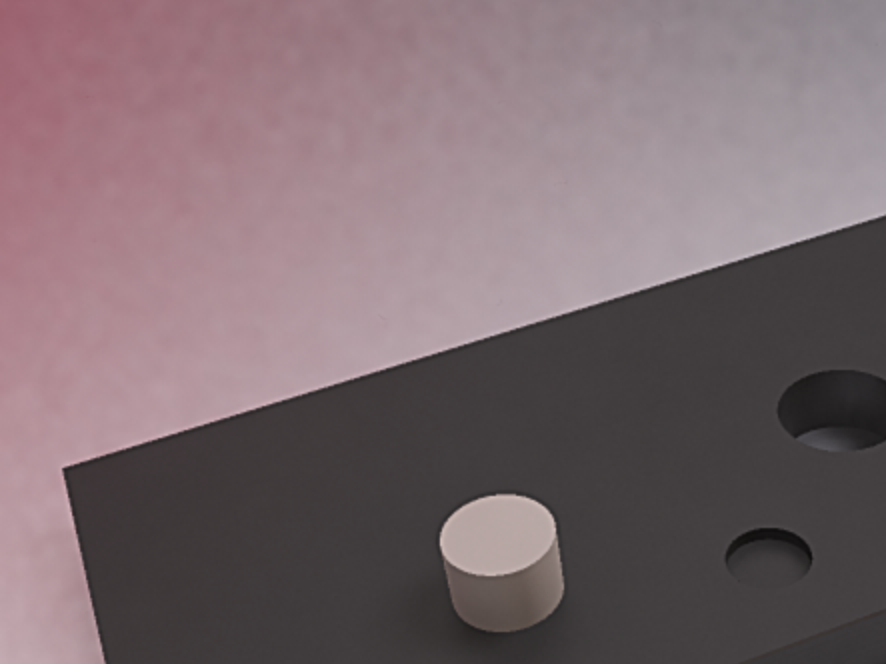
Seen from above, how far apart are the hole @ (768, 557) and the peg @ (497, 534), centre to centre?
1.9 in.
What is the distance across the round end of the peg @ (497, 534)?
0.8 in.
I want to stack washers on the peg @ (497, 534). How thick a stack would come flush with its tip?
0.6 in.
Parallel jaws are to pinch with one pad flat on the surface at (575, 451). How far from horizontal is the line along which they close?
90°.
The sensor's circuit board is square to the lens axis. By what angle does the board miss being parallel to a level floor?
54°.
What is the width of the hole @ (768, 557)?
0.6 in.
